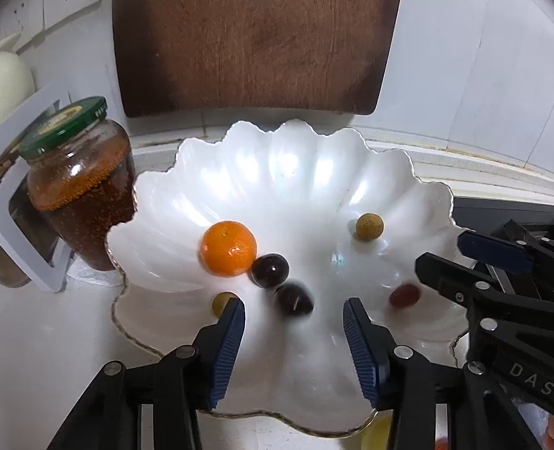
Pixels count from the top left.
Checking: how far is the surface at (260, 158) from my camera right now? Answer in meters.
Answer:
The surface at (260, 158) sits 0.271 meters from the camera.
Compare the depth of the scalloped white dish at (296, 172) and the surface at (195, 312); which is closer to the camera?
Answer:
Of the scalloped white dish at (296, 172) and the surface at (195, 312), nearest the camera position is the surface at (195, 312).
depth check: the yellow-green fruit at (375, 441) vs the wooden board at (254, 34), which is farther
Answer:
Comparing how far the yellow-green fruit at (375, 441) and the wooden board at (254, 34) are from the camera, the farther is the wooden board.
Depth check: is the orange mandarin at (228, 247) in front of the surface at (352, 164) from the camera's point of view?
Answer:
yes
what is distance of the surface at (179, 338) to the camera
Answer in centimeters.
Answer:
The surface at (179, 338) lies at roughly 13.4 centimeters from the camera.
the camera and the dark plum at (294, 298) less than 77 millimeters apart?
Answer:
no
